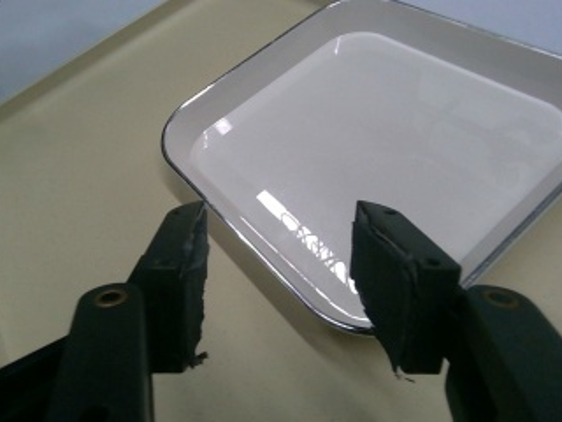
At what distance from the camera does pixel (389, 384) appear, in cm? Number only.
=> 13
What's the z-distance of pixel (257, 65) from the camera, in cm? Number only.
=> 22
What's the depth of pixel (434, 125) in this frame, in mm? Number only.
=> 181
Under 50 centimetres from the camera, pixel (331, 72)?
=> yes
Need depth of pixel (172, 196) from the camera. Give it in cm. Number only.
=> 19
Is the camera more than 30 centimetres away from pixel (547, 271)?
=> no
